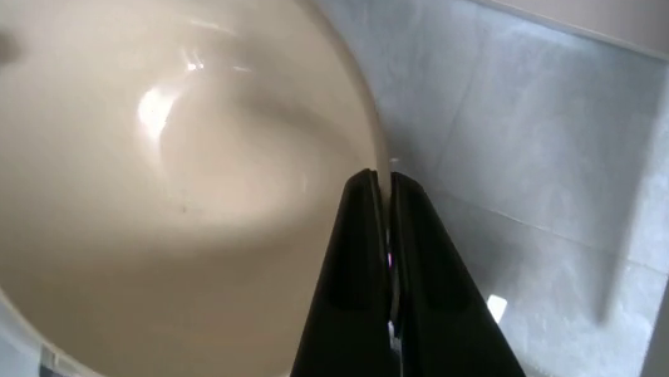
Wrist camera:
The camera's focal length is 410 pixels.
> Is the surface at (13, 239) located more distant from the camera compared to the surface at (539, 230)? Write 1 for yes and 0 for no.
0
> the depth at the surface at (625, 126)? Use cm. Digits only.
58.3
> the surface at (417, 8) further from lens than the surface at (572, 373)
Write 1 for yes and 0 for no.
0
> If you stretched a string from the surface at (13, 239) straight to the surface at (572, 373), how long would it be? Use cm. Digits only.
81.7
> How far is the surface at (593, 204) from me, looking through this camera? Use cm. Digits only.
61.4
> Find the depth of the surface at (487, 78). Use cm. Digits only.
60.4
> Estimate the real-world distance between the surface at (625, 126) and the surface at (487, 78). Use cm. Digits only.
21.4
